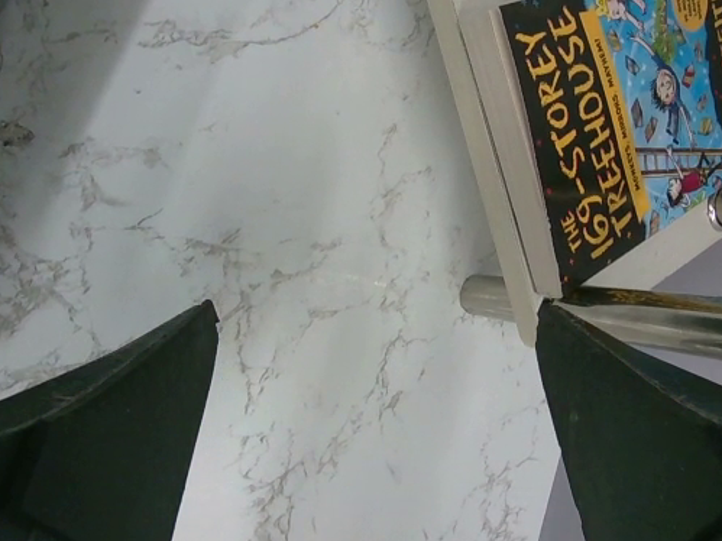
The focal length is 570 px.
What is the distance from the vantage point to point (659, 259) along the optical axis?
0.32 m

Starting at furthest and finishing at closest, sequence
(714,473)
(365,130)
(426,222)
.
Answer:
(426,222), (365,130), (714,473)

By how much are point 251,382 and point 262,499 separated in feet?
0.19

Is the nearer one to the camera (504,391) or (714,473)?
(714,473)

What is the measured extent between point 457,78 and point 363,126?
60 millimetres

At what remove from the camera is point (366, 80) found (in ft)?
0.95

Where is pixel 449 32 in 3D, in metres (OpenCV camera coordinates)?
(0.039, -0.106, 0.245)

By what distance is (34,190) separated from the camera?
0.22 metres

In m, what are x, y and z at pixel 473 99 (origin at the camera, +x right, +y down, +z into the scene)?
(0.051, -0.077, 0.248)

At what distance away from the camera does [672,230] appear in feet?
1.05

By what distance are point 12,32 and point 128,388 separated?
182 millimetres

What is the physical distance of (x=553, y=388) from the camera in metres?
0.14

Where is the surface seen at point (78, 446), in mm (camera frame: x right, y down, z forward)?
(-42, 26, 86)

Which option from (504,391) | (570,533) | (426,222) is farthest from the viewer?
(570,533)

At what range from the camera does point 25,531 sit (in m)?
0.07

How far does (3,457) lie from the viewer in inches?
2.74

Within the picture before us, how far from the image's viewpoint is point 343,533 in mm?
300

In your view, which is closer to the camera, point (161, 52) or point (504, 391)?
point (161, 52)

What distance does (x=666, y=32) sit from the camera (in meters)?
0.27

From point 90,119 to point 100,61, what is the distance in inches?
0.96

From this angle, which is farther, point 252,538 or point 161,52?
point 252,538

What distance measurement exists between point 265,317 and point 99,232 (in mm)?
82

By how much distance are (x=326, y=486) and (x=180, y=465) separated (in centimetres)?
18.1
